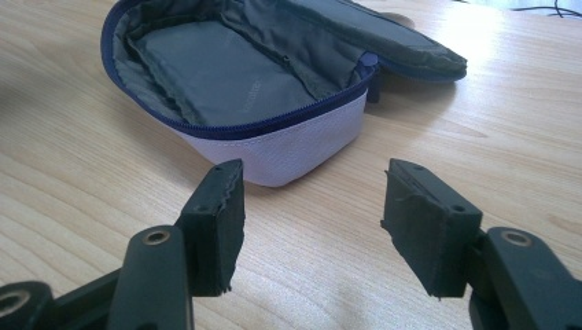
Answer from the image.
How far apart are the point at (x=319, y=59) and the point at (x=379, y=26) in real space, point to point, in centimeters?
Close to 4.9 centimeters.
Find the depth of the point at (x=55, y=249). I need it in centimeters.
Close to 15.6 centimeters.
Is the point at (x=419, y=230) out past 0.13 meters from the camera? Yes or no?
No
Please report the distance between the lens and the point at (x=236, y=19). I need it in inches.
Roughly 11.4 inches from the viewpoint.
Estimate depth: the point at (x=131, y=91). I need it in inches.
Estimated at 7.1 inches.
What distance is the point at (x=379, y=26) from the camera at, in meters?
Roughly 0.218 meters.
